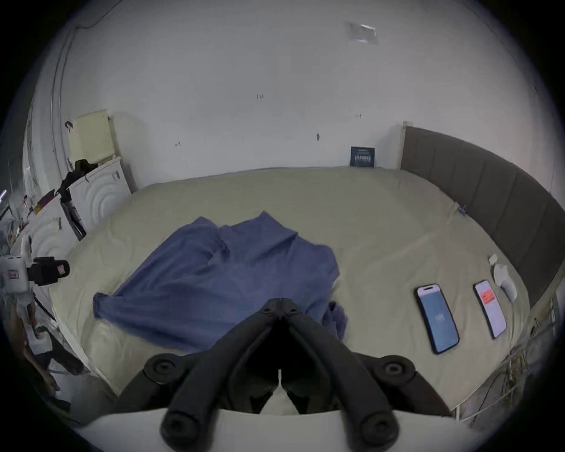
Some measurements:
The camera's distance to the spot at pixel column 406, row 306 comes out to 0.237 metres.
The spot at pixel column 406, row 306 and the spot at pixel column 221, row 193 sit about 0.778 metres from each other.
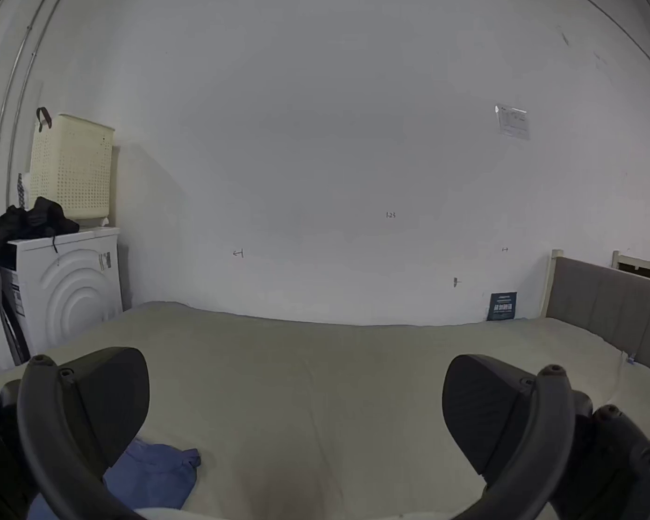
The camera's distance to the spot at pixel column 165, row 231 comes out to 1.108 metres.
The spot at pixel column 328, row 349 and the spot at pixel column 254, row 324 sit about 0.341 metres from each other.
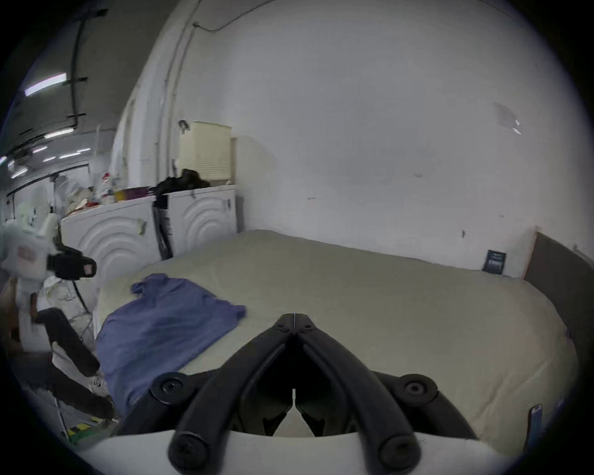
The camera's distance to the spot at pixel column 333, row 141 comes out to 0.972 metres.
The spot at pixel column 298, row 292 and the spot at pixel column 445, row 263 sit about 0.907 metres from each other.
